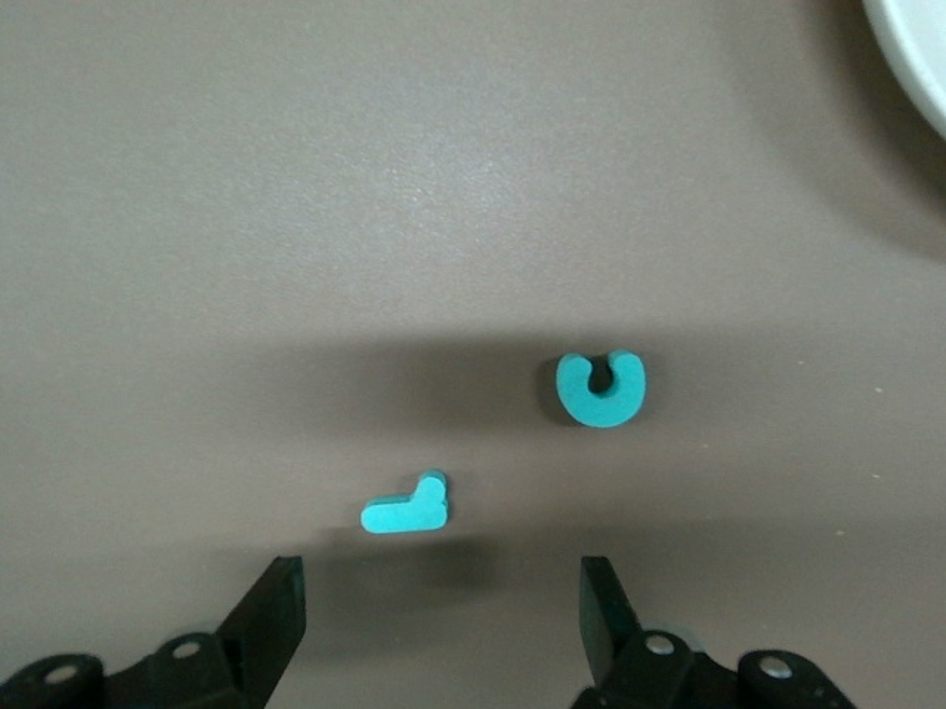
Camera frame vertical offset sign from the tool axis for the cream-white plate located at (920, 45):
Up.
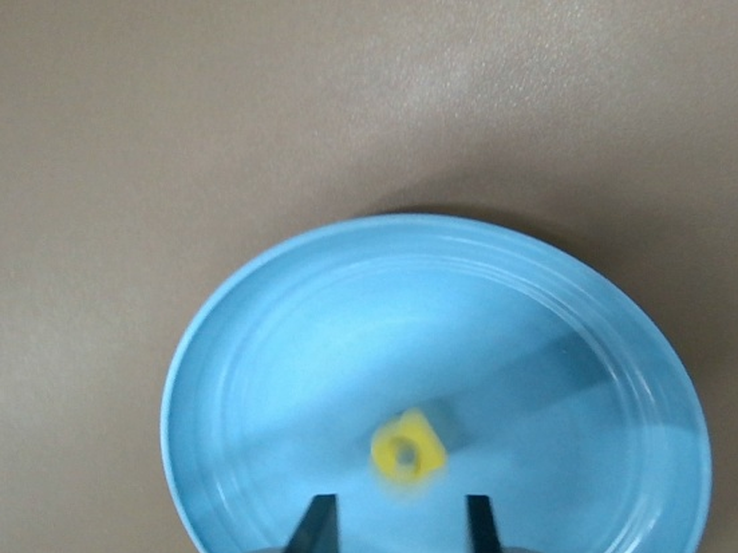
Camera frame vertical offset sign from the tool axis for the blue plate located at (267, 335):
Up.
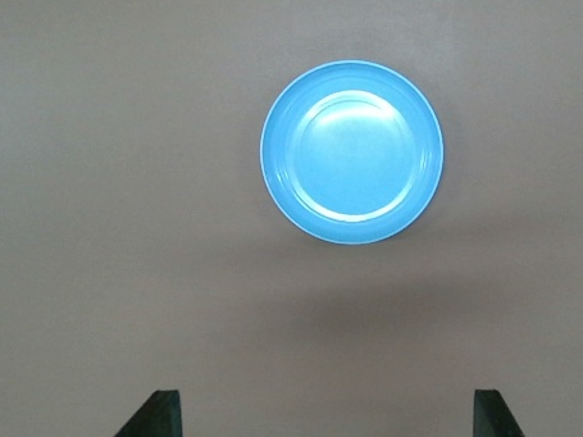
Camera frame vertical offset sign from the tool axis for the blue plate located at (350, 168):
Up.
